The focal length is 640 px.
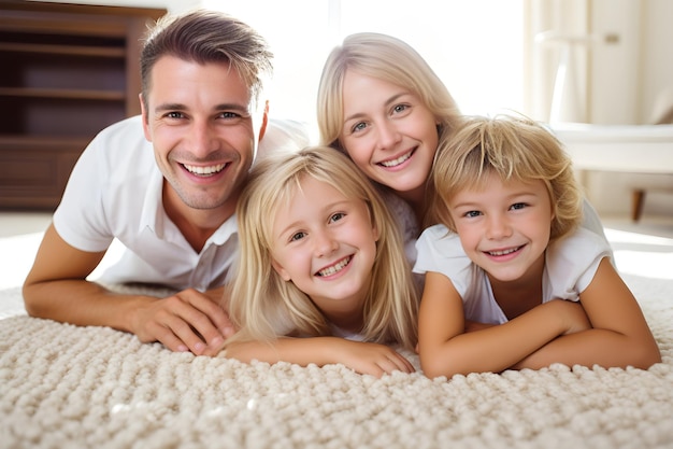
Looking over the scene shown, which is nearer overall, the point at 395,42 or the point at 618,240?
the point at 395,42

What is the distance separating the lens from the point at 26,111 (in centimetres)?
404

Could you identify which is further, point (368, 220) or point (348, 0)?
point (348, 0)

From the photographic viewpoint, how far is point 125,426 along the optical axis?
745 millimetres

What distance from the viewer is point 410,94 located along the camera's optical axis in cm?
122

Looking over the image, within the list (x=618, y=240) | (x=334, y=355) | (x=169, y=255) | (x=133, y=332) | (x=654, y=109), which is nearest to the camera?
(x=334, y=355)

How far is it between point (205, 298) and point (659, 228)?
8.31 ft

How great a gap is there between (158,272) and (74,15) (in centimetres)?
274

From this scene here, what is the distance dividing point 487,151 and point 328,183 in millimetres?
274

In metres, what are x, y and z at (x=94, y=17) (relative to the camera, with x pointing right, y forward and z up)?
(-1.41, 3.73, 1.20)

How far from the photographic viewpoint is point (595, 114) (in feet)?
12.8

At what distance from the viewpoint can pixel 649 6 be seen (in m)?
3.85

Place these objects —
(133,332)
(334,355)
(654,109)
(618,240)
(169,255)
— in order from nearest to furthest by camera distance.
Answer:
(334,355) < (133,332) < (169,255) < (618,240) < (654,109)

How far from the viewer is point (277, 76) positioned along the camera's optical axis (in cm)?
371

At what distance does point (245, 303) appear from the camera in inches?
44.8

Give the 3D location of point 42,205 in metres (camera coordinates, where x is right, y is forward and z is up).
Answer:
(-1.65, 3.61, 0.11)

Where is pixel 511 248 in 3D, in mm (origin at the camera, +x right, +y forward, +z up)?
(278, 1023, -38)

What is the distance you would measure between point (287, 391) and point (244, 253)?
35 cm

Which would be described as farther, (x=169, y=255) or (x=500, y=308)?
(x=169, y=255)

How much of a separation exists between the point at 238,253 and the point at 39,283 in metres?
0.46

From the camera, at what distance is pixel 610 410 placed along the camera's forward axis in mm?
763

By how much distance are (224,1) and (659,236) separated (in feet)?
8.67

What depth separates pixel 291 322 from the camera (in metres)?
1.16
